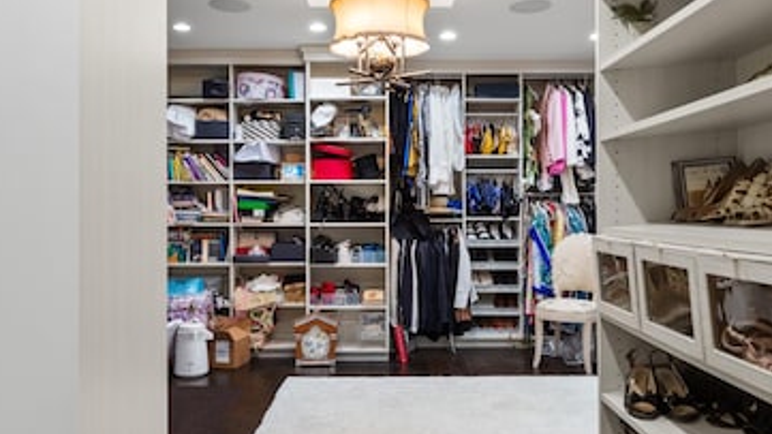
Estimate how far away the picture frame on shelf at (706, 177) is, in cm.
152.4
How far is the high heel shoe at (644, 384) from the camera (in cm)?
142.6
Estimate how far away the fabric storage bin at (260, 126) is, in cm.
470.3
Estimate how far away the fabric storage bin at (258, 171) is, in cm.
470.3
